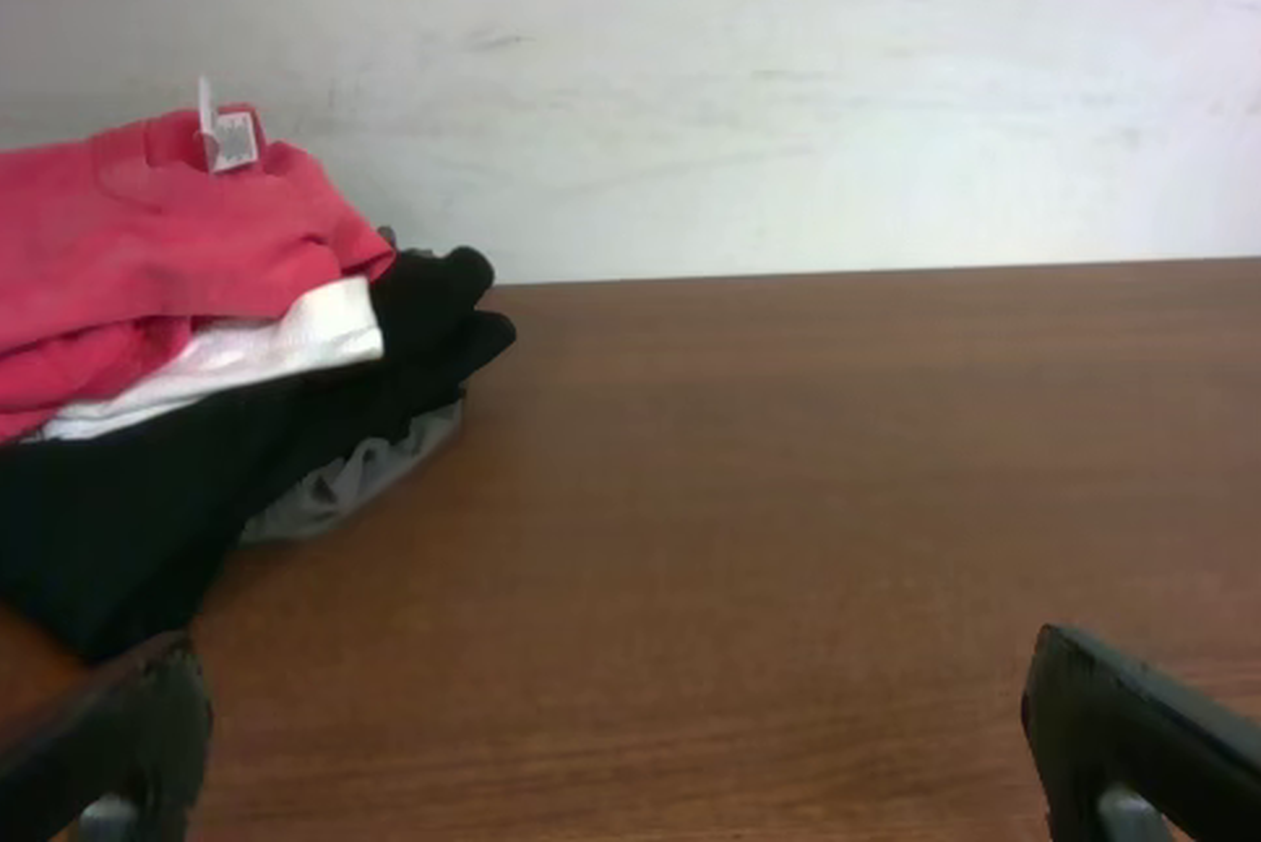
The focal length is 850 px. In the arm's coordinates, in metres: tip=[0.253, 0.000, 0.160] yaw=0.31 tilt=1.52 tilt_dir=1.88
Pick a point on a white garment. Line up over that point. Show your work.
White garment: at (285, 345)
Going straight down, the gripper lands: below the image
Error right in the image ≈ -0.143 m
Error up in the image ≈ 0.248 m
Image right, in the arm's axes = (cos(yaw), sin(yaw)) = (cos(0.31), sin(0.31)) = (0.952, 0.305)
Image up, in the arm's axes = (-sin(yaw), cos(yaw)) = (-0.305, 0.952)
Move = error right × image right + error up × image up = -0.143 × (0.952, 0.305) + 0.248 × (-0.305, 0.952) = (-0.212, 0.192) m
New position = tip + move = (0.253, 0.000) + (-0.212, 0.192) = (0.041, 0.192) m
Distance to move = √((-0.212)² + 0.192²) = 0.286 m
Lined up already (within 0.02 m)? 0.286 ≥ 0.02, so no
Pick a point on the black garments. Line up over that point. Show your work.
Black garments: at (102, 504)
Going straight down, the gripper lands: below the image
Error right in the image ≈ -0.201 m
Error up in the image ≈ 0.190 m
Image right, in the arm's axes = (cos(yaw), sin(yaw)) = (cos(0.31), sin(0.31)) = (0.952, 0.305)
Image up, in the arm's axes = (-sin(yaw), cos(yaw)) = (-0.305, 0.952)
Move = error right × image right + error up × image up = -0.201 × (0.952, 0.305) + 0.190 × (-0.305, 0.952) = (-0.249, 0.120) m
New position = tip + move = (0.253, 0.000) + (-0.249, 0.120) = (0.004, 0.120) m
Distance to move = √((-0.249)² + 0.120²) = 0.276 m
Lined up already (within 0.02 m)? 0.276 ≥ 0.02, so no
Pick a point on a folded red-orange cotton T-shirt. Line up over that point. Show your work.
Folded red-orange cotton T-shirt: at (50, 272)
Going straight down, the gripper lands: below the image
Error right in the image ≈ -0.233 m
Error up in the image ≈ 0.251 m
Image right, in the arm's axes = (cos(yaw), sin(yaw)) = (cos(0.31), sin(0.31)) = (0.952, 0.305)
Image up, in the arm's axes = (-sin(yaw), cos(yaw)) = (-0.305, 0.952)
Move = error right × image right + error up × image up = -0.233 × (0.952, 0.305) + 0.251 × (-0.305, 0.952) = (-0.298, 0.168) m
New position = tip + move = (0.253, 0.000) + (-0.298, 0.168) = (-0.045, 0.168) m
Distance to move = √((-0.298)² + 0.168²) = 0.342 m
Lined up already (within 0.02 m)? 0.342 ≥ 0.02, so no
